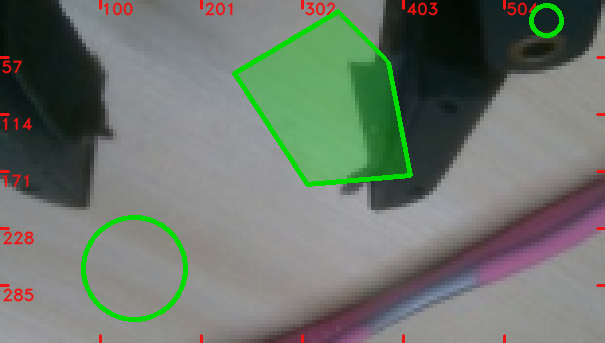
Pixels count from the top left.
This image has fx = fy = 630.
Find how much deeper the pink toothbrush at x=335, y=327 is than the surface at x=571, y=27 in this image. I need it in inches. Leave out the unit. 4.3
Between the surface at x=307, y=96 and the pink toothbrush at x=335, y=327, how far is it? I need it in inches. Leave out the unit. 2.6
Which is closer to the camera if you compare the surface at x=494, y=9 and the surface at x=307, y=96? surface at x=494, y=9
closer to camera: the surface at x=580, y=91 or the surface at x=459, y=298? surface at x=580, y=91
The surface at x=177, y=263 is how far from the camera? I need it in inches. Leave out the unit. 6.5
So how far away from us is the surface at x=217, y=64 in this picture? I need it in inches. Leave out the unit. 5.7
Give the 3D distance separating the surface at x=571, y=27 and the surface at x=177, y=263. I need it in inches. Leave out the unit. 4.9
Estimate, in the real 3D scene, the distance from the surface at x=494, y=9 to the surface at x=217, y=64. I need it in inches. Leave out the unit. 3.6
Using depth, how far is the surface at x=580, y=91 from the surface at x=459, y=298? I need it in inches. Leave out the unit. 2.6
